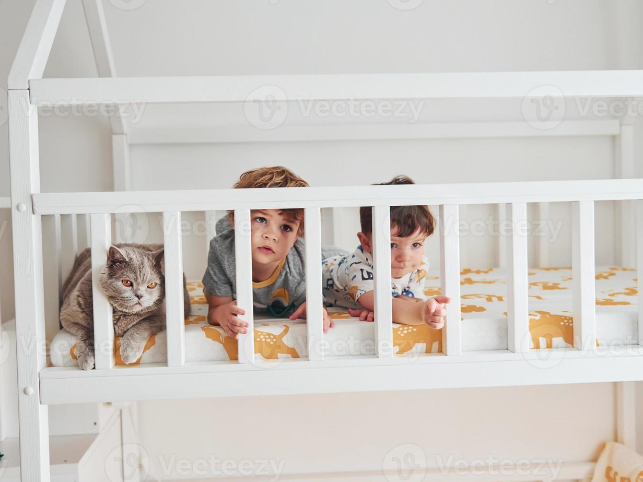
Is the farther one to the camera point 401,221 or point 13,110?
point 401,221

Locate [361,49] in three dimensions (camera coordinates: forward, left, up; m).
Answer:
(1.75, -0.13, 0.63)

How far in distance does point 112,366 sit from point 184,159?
0.93 meters

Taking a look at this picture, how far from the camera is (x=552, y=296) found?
3.89ft

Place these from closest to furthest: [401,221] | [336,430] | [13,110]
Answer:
[13,110], [401,221], [336,430]

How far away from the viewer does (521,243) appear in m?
0.91

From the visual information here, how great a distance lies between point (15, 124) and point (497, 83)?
0.80m

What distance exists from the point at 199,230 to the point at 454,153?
2.85 ft

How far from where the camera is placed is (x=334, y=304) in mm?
1223

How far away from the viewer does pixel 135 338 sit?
0.88 meters

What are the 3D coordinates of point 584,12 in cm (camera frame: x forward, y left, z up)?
(179, -87, 76)

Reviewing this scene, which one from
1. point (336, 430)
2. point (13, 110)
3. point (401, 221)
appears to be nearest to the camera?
point (13, 110)

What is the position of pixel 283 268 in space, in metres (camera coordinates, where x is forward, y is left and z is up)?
(1.08, 0.08, -0.06)

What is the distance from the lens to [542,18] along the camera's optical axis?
1.79 meters

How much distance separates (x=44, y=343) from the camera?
88 centimetres

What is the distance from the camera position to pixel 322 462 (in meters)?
1.67

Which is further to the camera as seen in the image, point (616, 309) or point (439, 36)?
point (439, 36)

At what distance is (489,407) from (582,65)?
46.2 inches

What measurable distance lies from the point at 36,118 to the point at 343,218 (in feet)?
3.30

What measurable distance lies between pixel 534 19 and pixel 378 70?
55cm

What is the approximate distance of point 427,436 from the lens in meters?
1.71

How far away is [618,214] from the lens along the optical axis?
5.84 ft
